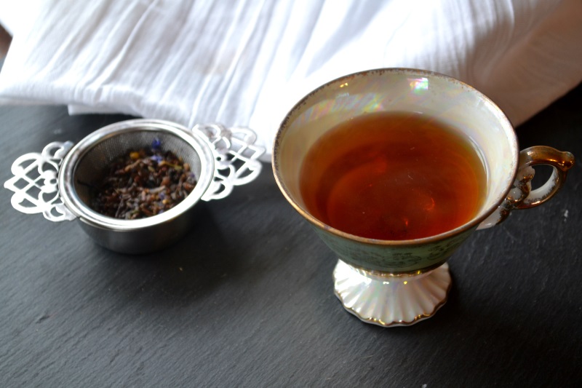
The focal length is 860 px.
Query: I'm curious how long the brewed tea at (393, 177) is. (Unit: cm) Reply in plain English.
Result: My estimate is 7.4cm.
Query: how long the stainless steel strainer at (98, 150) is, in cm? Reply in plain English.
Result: Roughly 11.7cm.
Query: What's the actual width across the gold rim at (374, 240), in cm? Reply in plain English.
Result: About 8.6cm, judging by the image.
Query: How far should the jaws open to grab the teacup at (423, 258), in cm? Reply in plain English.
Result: Around 9.8cm, I'd say.
